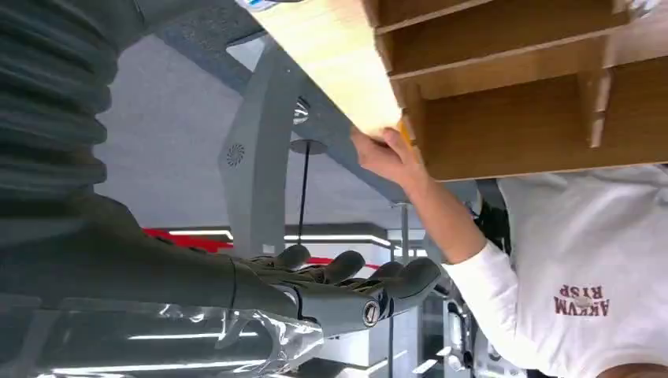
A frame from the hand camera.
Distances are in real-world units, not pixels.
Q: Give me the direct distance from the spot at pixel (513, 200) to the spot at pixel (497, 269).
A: approximately 21.1 cm
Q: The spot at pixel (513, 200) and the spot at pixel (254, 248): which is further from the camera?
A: the spot at pixel (254, 248)
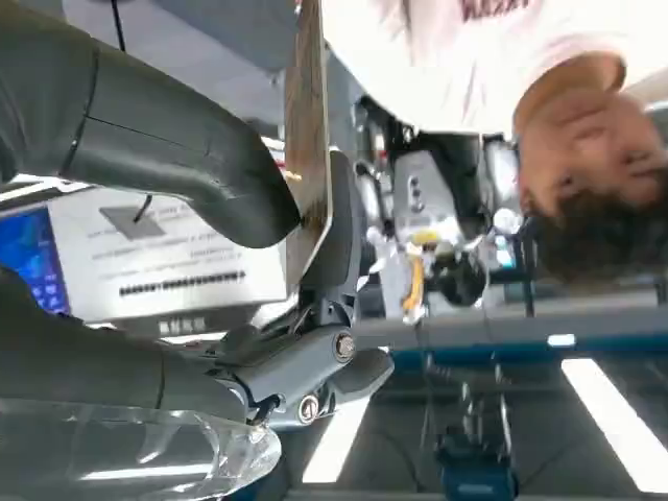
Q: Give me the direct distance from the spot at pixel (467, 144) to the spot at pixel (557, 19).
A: approximately 104.5 cm
